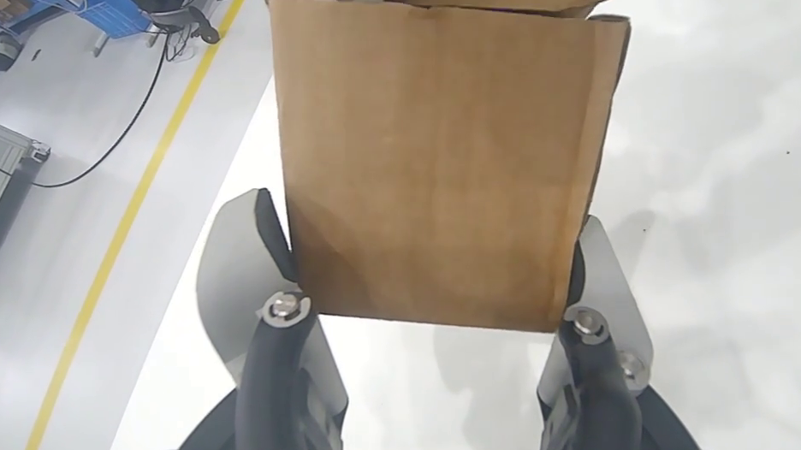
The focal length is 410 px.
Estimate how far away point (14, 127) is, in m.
2.922
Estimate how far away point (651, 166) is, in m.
0.207
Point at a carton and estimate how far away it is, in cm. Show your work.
Position in the image: (439, 156)
Edge pixels: (278, 98), (608, 119)
Span in pixels = √((608 − 278)² + (119 − 98)²) = 331 px
Real span ≈ 8.0 cm
Distance from the camera = focal length × real span ÷ span in pixels = 410 × 8.0 ÷ 331 = 9.9 cm
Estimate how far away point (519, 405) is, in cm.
18.8
